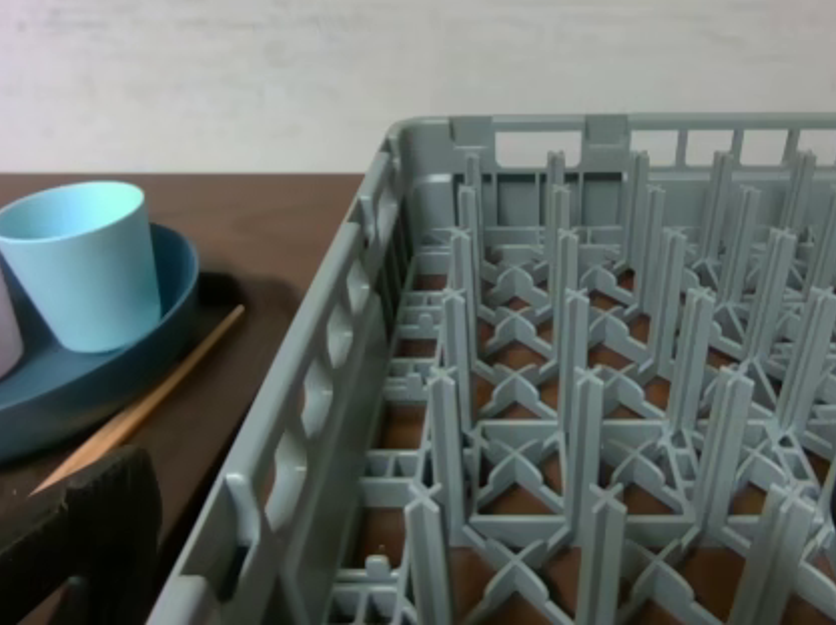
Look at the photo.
Operator: How far am I from the plate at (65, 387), measured at the fingertips?
Robot: Distance from the claw tips to the plate is estimated at 293 millimetres.
